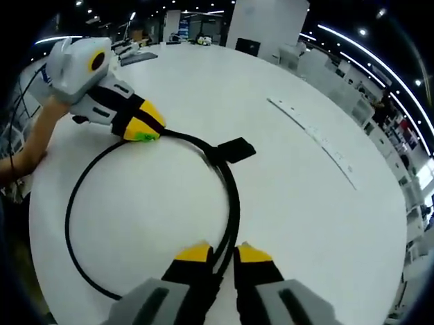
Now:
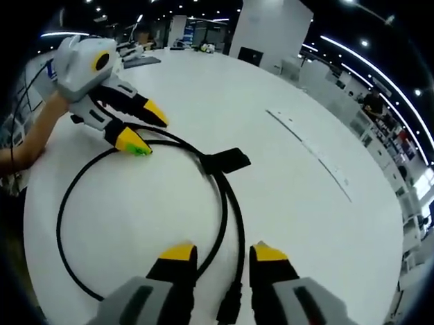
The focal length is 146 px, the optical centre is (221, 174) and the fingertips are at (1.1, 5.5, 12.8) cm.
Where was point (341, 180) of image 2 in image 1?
[345, 168]
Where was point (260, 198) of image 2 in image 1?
[266, 187]
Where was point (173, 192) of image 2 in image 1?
[181, 185]
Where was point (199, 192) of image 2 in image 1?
[206, 183]
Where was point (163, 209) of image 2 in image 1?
[172, 203]
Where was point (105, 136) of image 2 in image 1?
[112, 129]
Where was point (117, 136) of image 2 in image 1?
[125, 127]
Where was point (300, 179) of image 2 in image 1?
[305, 167]
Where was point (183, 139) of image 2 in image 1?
[185, 133]
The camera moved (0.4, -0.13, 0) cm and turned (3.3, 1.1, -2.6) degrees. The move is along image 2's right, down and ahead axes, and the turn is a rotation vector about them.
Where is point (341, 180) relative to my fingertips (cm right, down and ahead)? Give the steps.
Match in image 1: (345, 168)
Lens distortion: too large to triangulate
Depth ≈ 23.0 cm
Right of the camera ≈ 25.0 cm
Down from the camera ≈ 1.3 cm
From the fingertips = (right, down, depth) - fingertips = (25.0, 1.3, 23.0) - (1.1, 5.5, 12.8) = (23.9, -4.2, 10.2) cm
Between the fingers? no
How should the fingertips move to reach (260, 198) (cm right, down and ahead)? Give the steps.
Match in image 1: (266, 187)
Lens distortion: small
Without the rotation = (266, 187) rotated by (-3.3, -1.1, 2.6) degrees = (262, 197)
Shift in x = 262 - 260 = 2 px, too small to triangulate
Depth ≈ 16.8 cm
Right of the camera ≈ 4.6 cm
Down from the camera ≈ 2.9 cm
From the fingertips = (right, down, depth) - fingertips = (4.6, 2.9, 16.8) - (1.1, 5.5, 12.8) = (3.5, -2.6, 4.0) cm
Between the fingers? no
